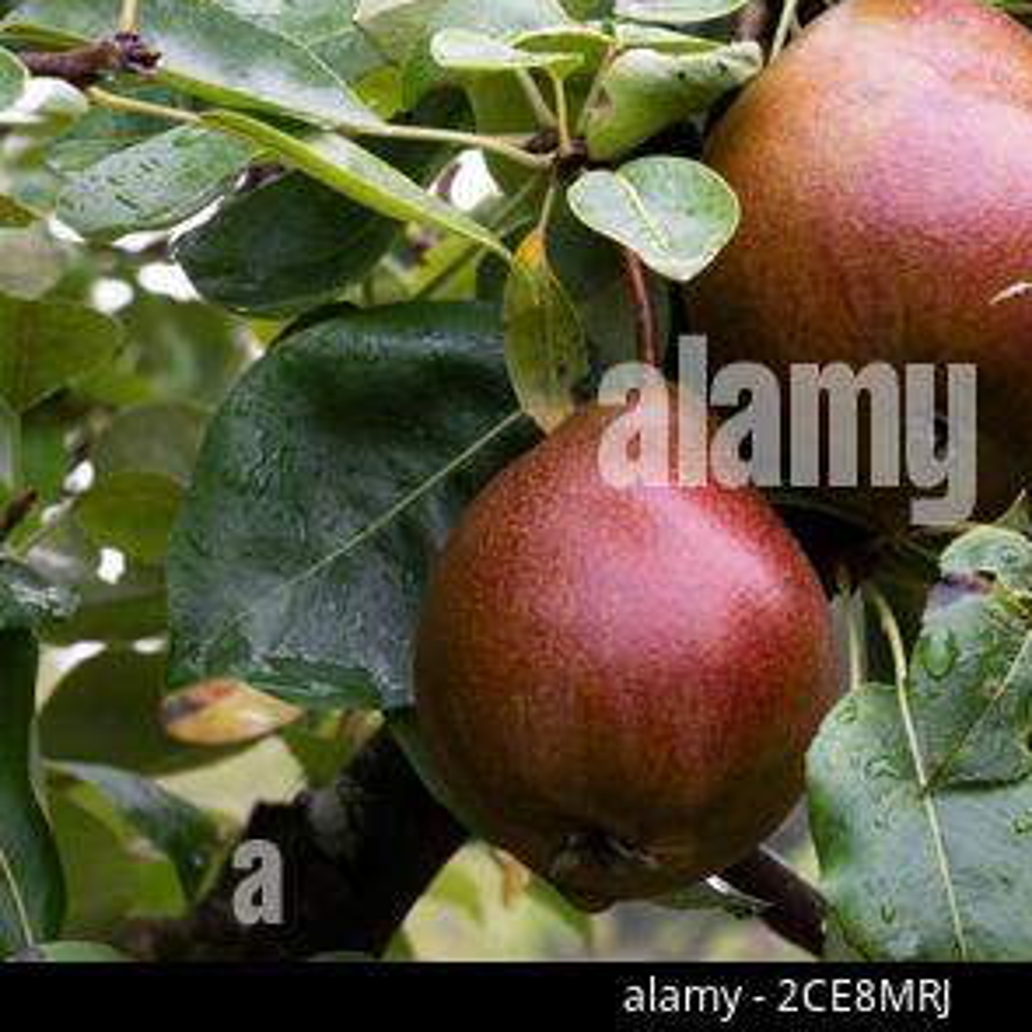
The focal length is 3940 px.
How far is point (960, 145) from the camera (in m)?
0.613
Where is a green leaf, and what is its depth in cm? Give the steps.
Position in the image: (337, 502)
Endpoints: (232, 676), (453, 306)
Size in pixels = sqrt((453 - 232)^2 + (676 - 306)^2) = 431 px
Real size: about 7.1 cm
Distance from the camera = focal length * real size / size in pixels = 3940 * 7.1 / 431 = 64.9 cm
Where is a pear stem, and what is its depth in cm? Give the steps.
Position in the image: (641, 309)
Endpoints: (631, 250), (652, 365)
Size in pixels = sqrt((652 - 631)^2 + (365 - 250)^2) = 117 px
Real size: about 1.9 cm
Distance from the camera = focal length * real size / size in pixels = 3940 * 1.9 / 117 = 64.0 cm
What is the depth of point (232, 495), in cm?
64.1
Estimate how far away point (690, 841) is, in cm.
59.2
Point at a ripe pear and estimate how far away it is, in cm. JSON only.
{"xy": [939, 225], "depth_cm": 60.8}
